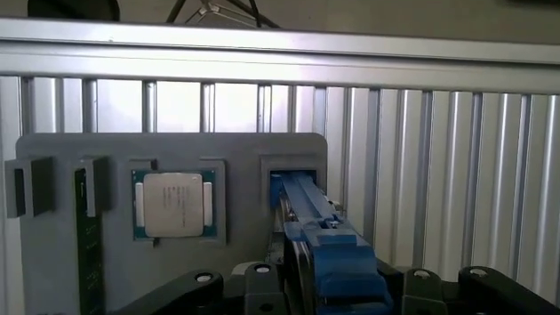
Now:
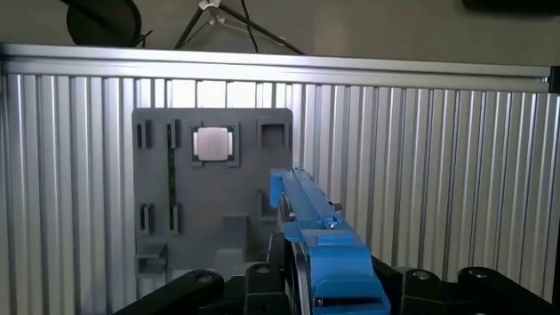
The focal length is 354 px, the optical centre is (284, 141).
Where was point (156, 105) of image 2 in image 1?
[71, 123]
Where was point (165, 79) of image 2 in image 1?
[88, 74]
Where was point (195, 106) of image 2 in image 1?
[144, 125]
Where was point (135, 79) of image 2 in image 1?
[28, 74]
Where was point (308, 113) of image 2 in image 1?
[357, 136]
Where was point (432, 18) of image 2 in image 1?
[467, 9]
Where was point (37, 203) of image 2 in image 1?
out of view
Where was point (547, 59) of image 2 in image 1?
out of view
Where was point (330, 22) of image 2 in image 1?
[346, 14]
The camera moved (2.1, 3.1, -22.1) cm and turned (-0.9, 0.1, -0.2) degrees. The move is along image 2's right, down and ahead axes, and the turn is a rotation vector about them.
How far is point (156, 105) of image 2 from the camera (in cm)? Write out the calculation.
Same point in image 1: (71, 123)
Lens distortion: small
With the camera's turn undone = (71, 123) rotated by (0.9, -0.1, 0.2) degrees = (70, 117)
Disparity in x = 70 - 156 = -86 px
Pixels from centre = 70 - 284 = -214 px
Depth = (focal length · move right - pixels from centre · move ahead) / disparity = (354 · 2.1 - (-214) · (-22.1)) / (-86) = (743.4 - 4729.4) / (-86) = -3986 / (-86) = 46.3 cm
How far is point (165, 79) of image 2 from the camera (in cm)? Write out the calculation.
Same point in image 1: (88, 74)
Lens distortion: small
With the camera's turn undone = (88, 74) rotated by (0.9, -0.1, 0.2) degrees = (87, 67)
Disparity in x = 87 - 165 = -78 px
Pixels from centre = 87 - 284 = -197 px
Depth = (focal length · move right - pixels from centre · move ahead) / disparity = (354 · 2.1 - (-197) · (-22.1)) / (-78) = (743.4 - 4353.7) / (-78) = -3610.3 / (-78) = 46.3 cm
